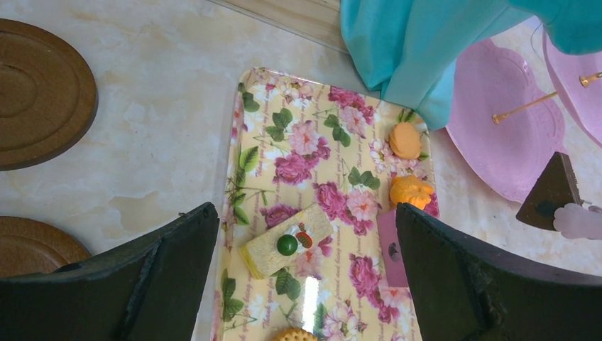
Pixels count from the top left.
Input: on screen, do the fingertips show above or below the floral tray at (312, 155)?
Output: The fingertips appear below the floral tray at (312, 155) in the camera image.
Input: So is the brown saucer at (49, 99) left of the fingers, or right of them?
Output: The lateral correction needed for the brown saucer at (49, 99) is to the left.
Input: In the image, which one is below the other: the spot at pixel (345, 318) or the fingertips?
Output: In the image, the spot at pixel (345, 318) is below the fingertips.
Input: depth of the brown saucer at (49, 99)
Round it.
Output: The z-distance from the camera to the brown saucer at (49, 99) is 21 centimeters.
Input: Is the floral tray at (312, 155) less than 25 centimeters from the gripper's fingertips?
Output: Yes
